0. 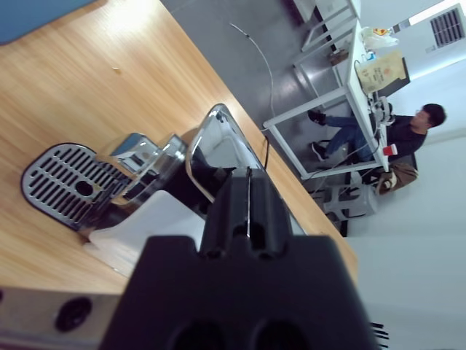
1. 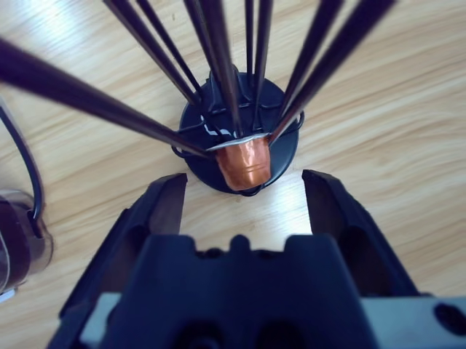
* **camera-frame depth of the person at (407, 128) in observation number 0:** 178 cm
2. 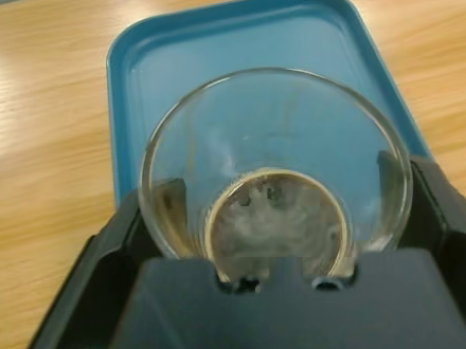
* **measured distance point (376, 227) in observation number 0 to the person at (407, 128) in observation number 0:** 114 cm
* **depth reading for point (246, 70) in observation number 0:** 191 cm
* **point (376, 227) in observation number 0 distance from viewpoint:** 240 cm
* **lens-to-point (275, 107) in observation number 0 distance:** 216 cm
